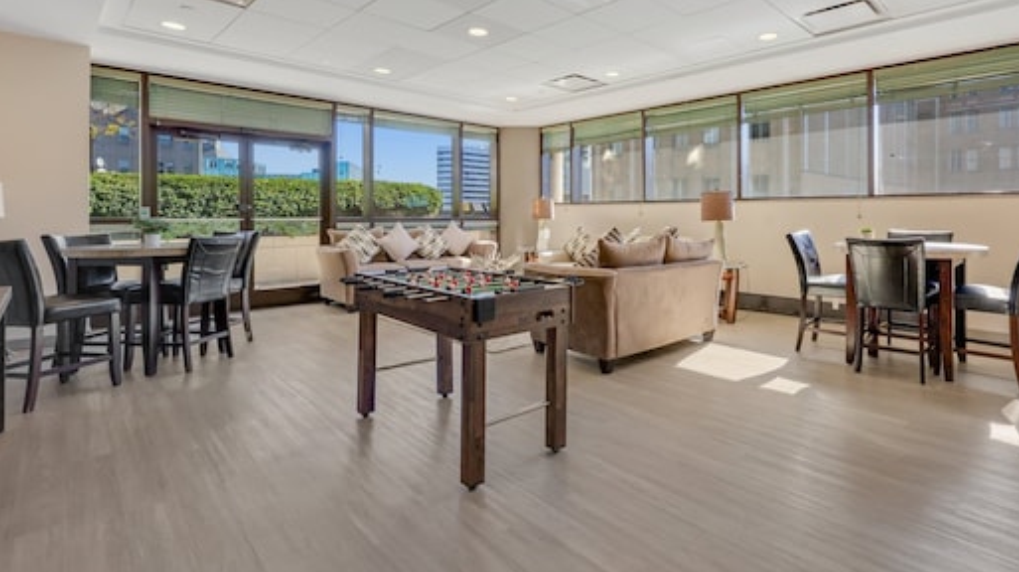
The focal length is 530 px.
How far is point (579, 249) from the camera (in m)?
4.820
